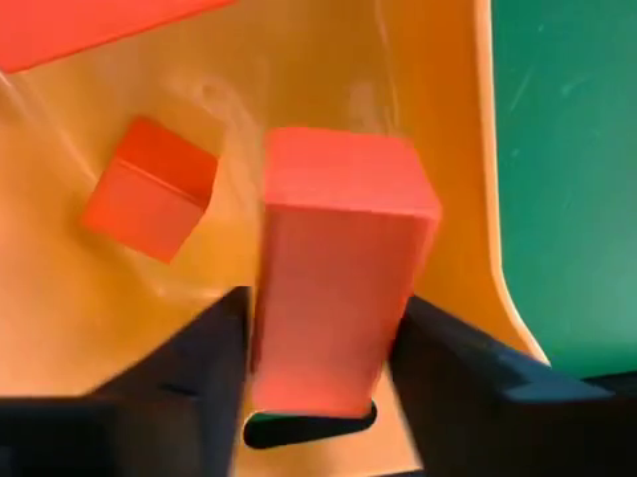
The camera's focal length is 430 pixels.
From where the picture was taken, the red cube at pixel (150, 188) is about 13.1 cm away.
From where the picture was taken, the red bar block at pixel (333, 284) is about 8.1 cm away.
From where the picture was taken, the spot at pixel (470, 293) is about 13.5 cm away.
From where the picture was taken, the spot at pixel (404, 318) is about 9.3 cm away.
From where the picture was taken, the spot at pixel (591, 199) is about 18.3 cm away.
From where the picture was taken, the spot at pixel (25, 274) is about 12.8 cm away.
